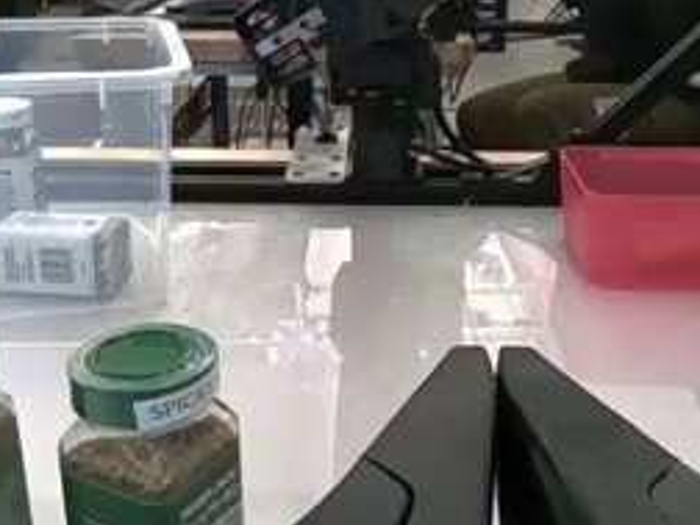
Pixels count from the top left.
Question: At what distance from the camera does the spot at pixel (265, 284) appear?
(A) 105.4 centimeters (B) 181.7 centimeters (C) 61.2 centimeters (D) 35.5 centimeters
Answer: C

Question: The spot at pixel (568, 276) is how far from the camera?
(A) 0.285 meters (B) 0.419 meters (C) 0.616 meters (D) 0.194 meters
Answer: C

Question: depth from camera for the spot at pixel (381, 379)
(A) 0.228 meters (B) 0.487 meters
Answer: B

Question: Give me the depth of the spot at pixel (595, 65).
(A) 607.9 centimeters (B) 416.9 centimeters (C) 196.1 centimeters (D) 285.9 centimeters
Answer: C

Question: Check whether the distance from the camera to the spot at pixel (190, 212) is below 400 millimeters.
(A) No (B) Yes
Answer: A

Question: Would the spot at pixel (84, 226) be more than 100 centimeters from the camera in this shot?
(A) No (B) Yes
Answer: A

